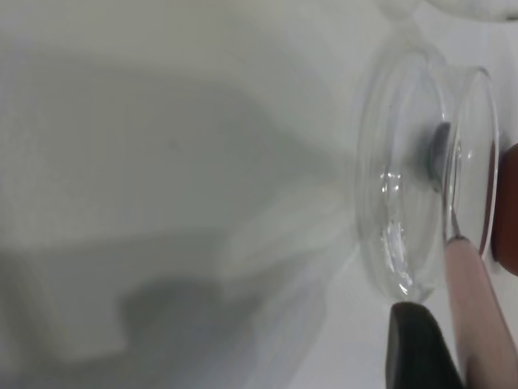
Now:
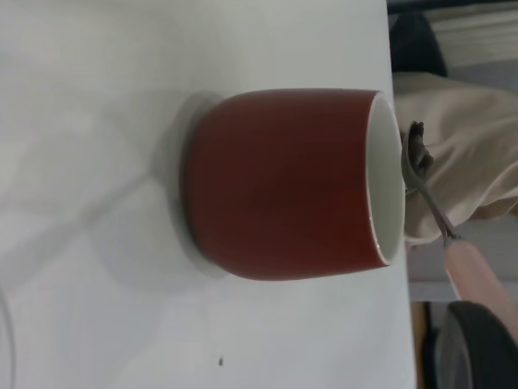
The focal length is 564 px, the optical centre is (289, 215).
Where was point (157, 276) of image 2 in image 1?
[477, 242]
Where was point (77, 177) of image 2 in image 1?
[471, 146]
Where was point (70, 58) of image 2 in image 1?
[482, 74]
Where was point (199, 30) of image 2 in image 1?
[511, 93]
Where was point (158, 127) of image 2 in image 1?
[493, 142]
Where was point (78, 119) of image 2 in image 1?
[478, 112]
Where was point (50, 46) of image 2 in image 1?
[479, 62]
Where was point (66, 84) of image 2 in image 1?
[479, 88]
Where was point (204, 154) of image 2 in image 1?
out of view
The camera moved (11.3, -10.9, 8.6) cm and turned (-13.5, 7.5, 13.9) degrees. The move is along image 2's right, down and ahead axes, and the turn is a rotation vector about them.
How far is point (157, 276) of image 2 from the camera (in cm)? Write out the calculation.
Match in image 1: (477, 242)
Lens distortion: small
With the camera's turn undone = (477, 242) rotated by (13.5, -7.5, -13.9) degrees = (387, 73)
Shift in x = 387 − 157 = 230 px
Pixels from centre = 387 − 289 = 98 px
Depth = (focal length × move right − pixels from centre × move ahead) / shift = (564 × 11.3 − 98 × 8.6) / 230 = (6373.2 − 842.8) / 230 = 5530.4 / 230 = 24.0 cm
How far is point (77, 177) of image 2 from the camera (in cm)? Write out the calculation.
Match in image 1: (471, 146)
Lens distortion: small
With the camera's turn undone = (471, 146) rotated by (13.5, -7.5, -13.9) degrees = (363, -25)
Shift in x = 363 − 77 = 286 px
Pixels from centre = 363 − 289 = 74 px
Depth = (focal length × move right − pixels from centre × move ahead) / shift = (564 × 11.3 − 74 × 8.6) / 286 = (6373.2 − 636.4) / 286 = 5736.8 / 286 = 20.1 cm
